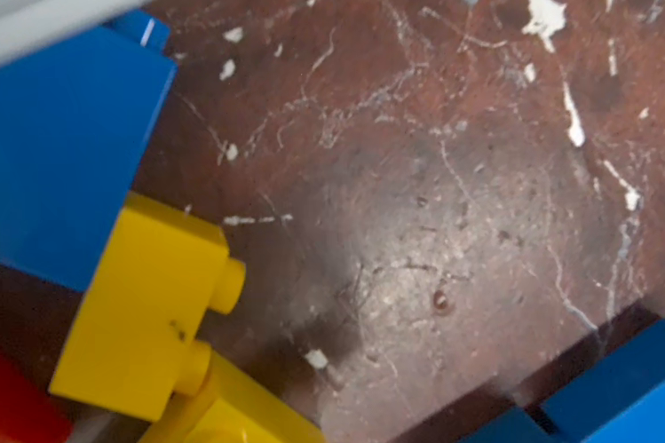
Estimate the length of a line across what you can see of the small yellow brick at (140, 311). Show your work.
Physical size ≈ 1.9 cm
Endpoints: (88, 289), (196, 336)
Size in pixels = √((196 − 88)² + (336 − 289)²) = 118 px
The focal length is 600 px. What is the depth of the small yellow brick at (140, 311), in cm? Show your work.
Depth = focal length × physical size ÷ size in pixels = 600 × 1.9 ÷ 118 = 9.7 cm
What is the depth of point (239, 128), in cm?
11.5
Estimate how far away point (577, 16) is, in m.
0.13
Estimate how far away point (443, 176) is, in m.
0.13
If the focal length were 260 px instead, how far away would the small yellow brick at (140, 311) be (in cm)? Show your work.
Depth = focal length × physical size ÷ size in pixels = 260 × 1.9 ÷ 118 = 4.2 cm
